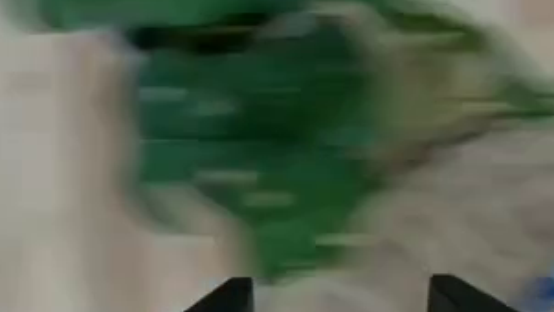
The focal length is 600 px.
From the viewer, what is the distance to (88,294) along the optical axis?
0.280 metres

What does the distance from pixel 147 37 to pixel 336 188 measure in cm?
7.5

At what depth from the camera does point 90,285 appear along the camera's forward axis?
0.281m

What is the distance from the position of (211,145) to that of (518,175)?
14.0cm

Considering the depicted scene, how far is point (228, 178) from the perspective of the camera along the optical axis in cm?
18.5

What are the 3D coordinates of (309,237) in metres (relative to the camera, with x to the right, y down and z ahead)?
(0.010, 0.026, 0.184)

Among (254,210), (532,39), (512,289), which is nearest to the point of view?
(254,210)

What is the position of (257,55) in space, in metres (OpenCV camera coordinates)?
(-0.006, -0.030, 0.184)

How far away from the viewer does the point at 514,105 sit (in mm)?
258

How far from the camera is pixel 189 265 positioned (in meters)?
0.275

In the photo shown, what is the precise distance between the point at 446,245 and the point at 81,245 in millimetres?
172

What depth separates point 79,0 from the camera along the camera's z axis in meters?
0.186

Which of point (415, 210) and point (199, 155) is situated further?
point (415, 210)

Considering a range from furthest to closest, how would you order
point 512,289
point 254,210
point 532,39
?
point 532,39 > point 512,289 > point 254,210

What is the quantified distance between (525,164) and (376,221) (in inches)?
2.66

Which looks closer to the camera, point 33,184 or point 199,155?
point 199,155

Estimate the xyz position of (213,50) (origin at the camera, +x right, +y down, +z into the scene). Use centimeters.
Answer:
(-1.9, -3.2, 18.5)

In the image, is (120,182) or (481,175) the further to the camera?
(120,182)

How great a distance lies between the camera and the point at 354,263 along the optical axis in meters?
0.255

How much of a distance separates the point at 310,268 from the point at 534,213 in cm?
11.4

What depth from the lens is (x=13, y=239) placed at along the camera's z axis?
0.295 metres

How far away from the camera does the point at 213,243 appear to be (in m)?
0.277
